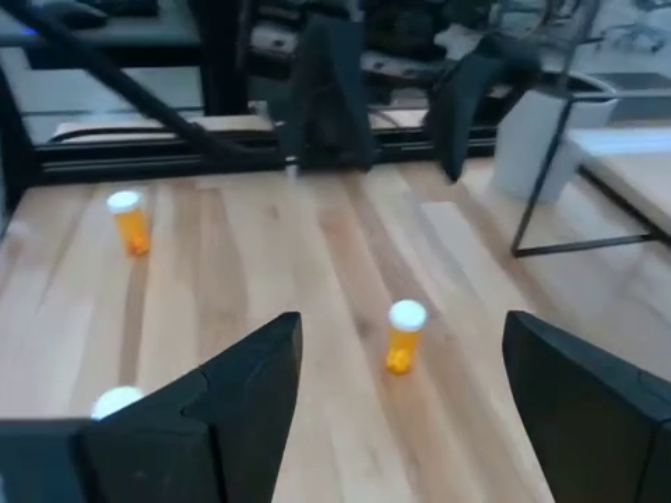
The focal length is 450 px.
Tell me how far it is between the surface at (269, 368) and the surface at (193, 282). Give it in cm. Number only.

38.0

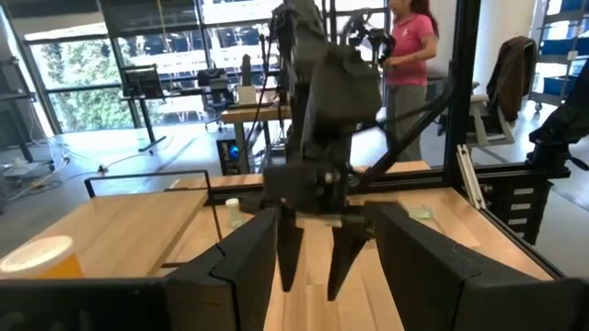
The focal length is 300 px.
Tell me how far it is between the surface at (372, 314) and the surface at (545, 49). Give it in cm. Number only.

450.5

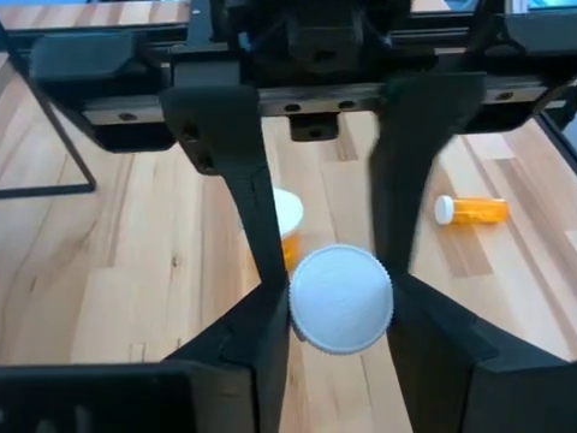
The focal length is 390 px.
Tell me how far it is between the surface at (24, 201) and the surface at (563, 35). Give it in cm. Number only.

44.2

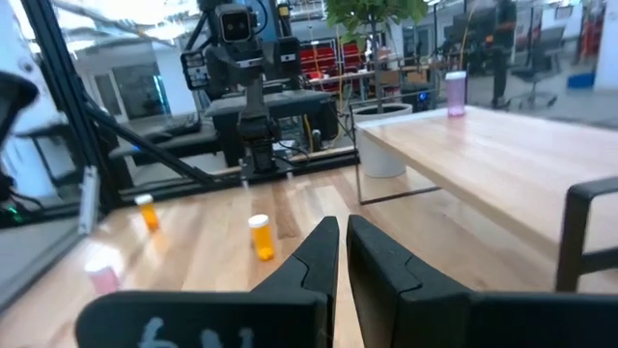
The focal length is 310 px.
Tell me how far it is between the surface at (54, 159) and the surface at (137, 85). Give it in cm. Number only.

122.5

